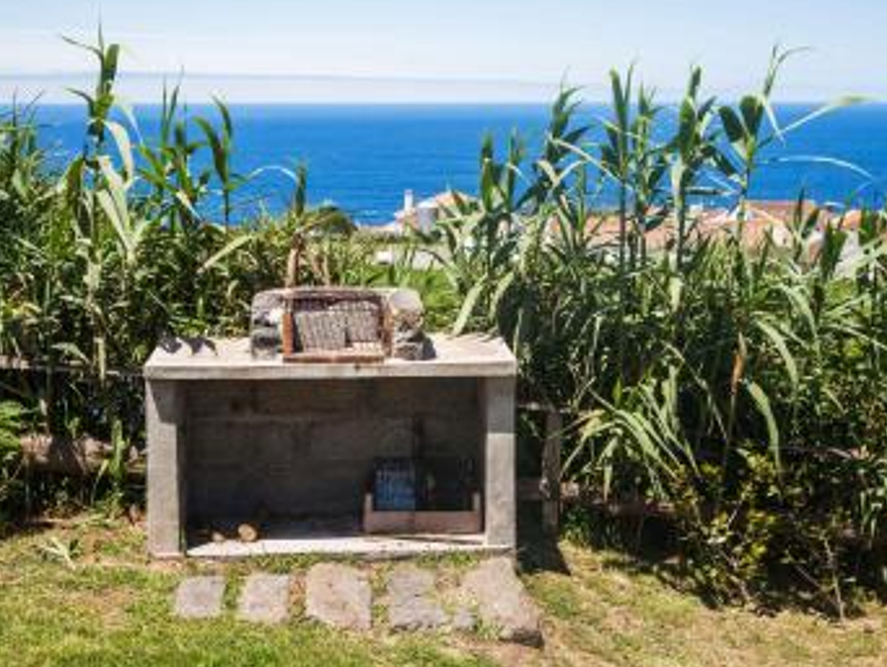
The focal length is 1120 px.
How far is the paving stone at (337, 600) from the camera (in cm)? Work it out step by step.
Edge pixels: (303, 596), (372, 596)
True size ≈ 26.7 cm
Size in the image = 372 − 303 = 69 px
Depth = focal length × true size ÷ size in the image = 1120 × 26.7 ÷ 69 = 433.4 cm
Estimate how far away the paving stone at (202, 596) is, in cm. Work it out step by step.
Edge pixels: (173, 596), (224, 596)
True size ≈ 19.4 cm
Size in the image = 224 − 173 = 51 px
Depth = focal length × true size ÷ size in the image = 1120 × 19.4 ÷ 51 = 426.0 cm
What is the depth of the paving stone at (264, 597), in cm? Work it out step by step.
Edge pixels: (237, 598), (290, 597)
True size ≈ 20.5 cm
Size in the image = √((290 − 237)² + (598 − 597)²) = 53 px
Depth = focal length × true size ÷ size in the image = 1120 × 20.5 ÷ 53 = 433.2 cm
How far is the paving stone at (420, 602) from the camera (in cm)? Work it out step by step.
Edge pixels: (414, 566), (414, 629)
True size ≈ 24.5 cm
Size in the image = 629 − 566 = 63 px
Depth = focal length × true size ÷ size in the image = 1120 × 24.5 ÷ 63 = 435.6 cm
